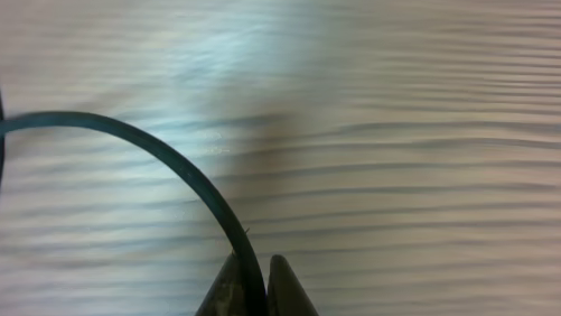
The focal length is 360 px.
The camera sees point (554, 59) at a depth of 17.7 centimetres.
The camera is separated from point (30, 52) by 15.4 centimetres.
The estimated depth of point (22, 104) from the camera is 15.7 centimetres.
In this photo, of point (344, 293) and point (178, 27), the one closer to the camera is point (178, 27).
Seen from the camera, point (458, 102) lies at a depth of 17.6 centimetres.
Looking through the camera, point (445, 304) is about 19.3 centimetres away.
